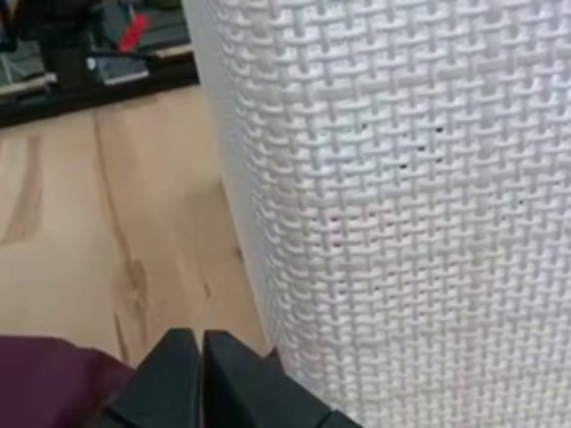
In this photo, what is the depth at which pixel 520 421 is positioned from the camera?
8.27 inches

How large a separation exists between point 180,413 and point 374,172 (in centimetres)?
9.3

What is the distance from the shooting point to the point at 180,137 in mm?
596

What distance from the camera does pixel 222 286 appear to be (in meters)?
0.377

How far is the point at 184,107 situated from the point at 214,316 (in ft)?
1.192

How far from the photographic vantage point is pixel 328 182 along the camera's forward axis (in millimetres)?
153

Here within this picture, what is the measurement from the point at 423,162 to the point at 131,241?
313 mm

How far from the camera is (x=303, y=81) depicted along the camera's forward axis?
0.457ft

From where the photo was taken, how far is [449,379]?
19.5cm

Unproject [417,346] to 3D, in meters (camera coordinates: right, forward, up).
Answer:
(0.035, 0.185, -0.037)

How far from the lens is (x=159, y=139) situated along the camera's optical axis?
1.975 feet

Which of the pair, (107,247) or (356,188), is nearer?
(356,188)

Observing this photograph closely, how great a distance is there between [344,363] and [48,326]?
23.0 cm

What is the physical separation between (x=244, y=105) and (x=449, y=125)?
45 mm

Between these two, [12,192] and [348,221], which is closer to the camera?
[348,221]

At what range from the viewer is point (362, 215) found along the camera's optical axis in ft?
0.521

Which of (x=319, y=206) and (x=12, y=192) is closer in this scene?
(x=319, y=206)

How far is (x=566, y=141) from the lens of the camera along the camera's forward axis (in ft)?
0.523

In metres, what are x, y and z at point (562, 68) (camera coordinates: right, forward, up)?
(0.056, 0.149, 0.030)

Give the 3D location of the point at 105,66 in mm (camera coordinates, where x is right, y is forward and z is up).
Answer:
(-206, 725, 171)

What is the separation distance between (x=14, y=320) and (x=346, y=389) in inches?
9.73
